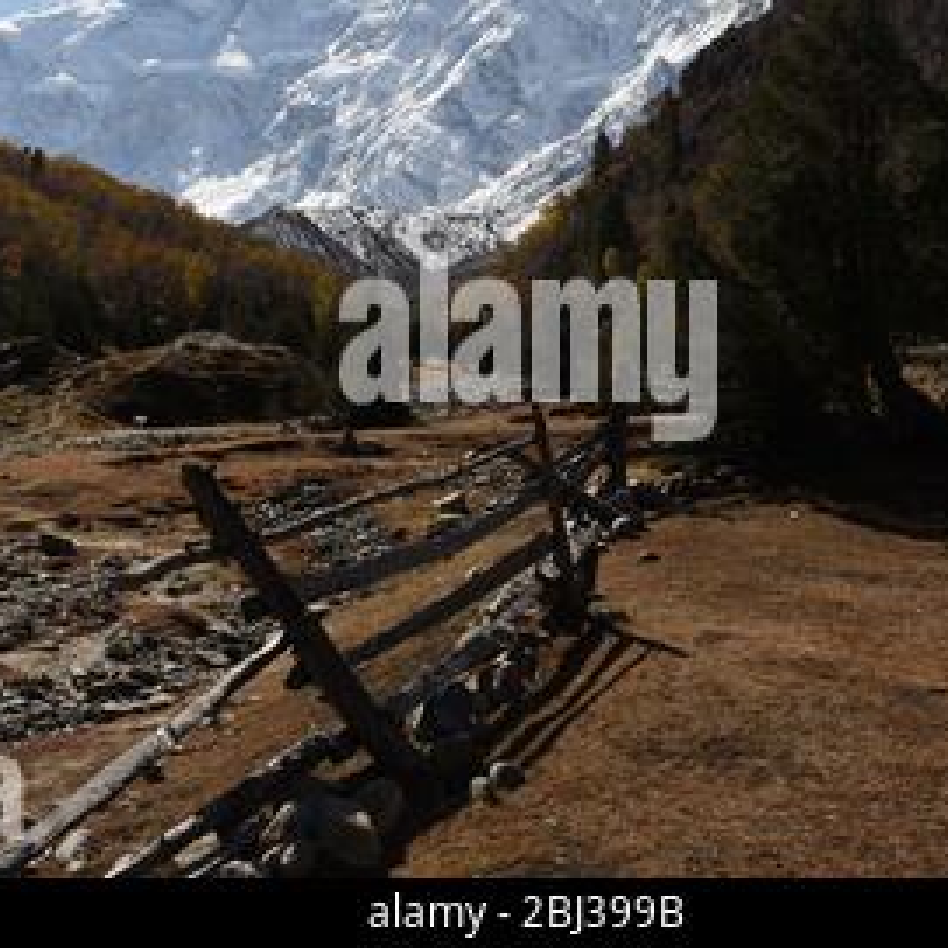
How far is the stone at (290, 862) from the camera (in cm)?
974.6
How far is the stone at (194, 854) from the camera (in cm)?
1020.3
